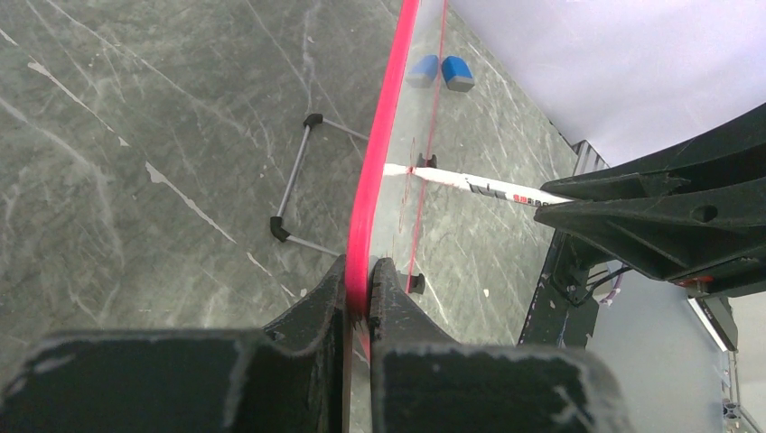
> fingertips to the white marker located at (527, 196) under 30 cm?
A) No
B) Yes
B)
